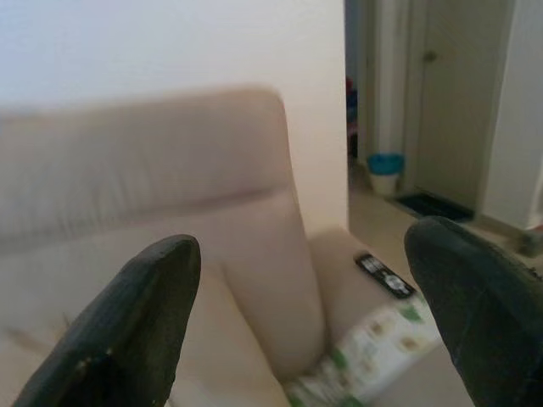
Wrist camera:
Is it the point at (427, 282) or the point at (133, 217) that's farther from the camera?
point at (133, 217)
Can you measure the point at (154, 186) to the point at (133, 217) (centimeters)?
7.0
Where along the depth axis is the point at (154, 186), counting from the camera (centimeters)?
62.5
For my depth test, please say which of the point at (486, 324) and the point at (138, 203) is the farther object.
point at (138, 203)
